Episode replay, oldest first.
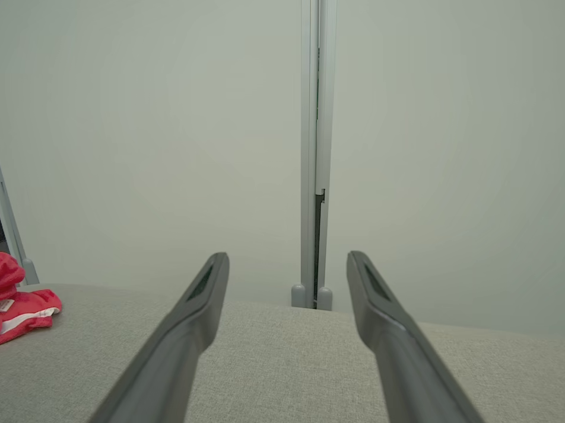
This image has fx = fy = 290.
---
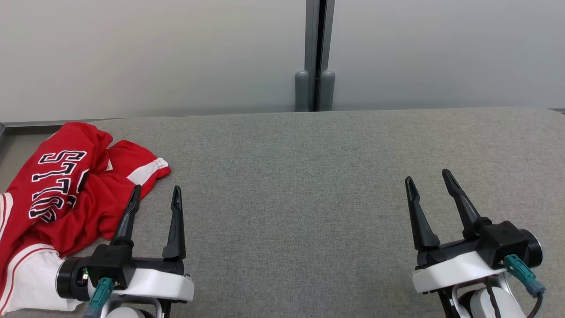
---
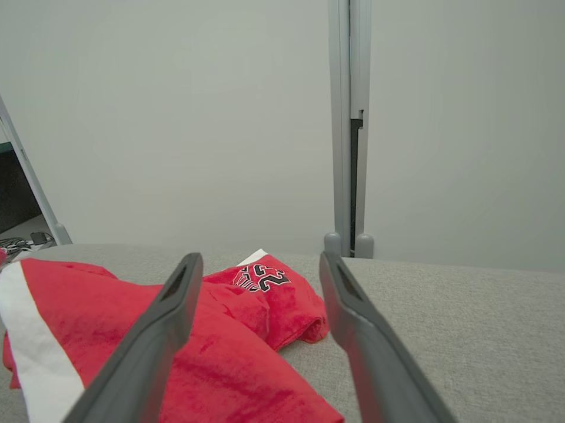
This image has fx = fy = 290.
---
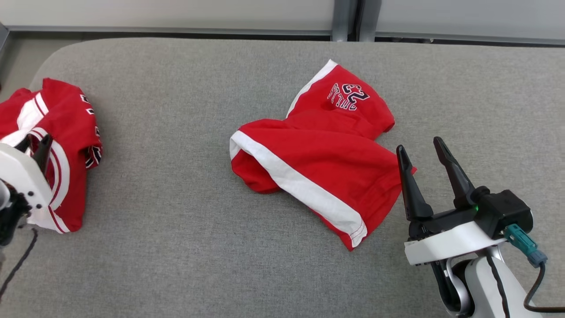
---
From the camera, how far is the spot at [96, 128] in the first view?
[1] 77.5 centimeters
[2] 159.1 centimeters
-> 1
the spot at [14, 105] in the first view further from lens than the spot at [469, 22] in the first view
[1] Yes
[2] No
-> 1
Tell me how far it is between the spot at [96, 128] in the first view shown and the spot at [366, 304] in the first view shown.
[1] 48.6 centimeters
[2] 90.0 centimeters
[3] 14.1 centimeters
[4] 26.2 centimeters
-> 2
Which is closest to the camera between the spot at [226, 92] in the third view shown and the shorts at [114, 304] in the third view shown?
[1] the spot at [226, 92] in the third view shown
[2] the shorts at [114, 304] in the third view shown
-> 2
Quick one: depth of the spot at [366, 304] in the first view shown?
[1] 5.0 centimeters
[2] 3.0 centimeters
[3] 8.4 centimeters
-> 3
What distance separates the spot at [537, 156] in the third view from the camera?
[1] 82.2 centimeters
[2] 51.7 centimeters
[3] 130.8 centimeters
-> 2
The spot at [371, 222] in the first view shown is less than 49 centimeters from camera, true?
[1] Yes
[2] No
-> 2
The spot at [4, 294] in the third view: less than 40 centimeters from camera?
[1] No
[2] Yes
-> 2
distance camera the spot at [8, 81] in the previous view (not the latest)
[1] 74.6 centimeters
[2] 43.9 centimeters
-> 1
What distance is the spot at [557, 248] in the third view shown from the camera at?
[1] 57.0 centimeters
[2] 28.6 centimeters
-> 1
